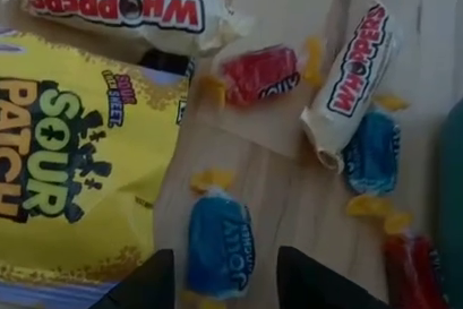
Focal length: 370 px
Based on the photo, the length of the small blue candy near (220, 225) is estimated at 1.3 inches.
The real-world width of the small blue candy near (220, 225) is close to 0.8 inches.
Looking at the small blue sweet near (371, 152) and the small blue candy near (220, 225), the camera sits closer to the small blue candy.
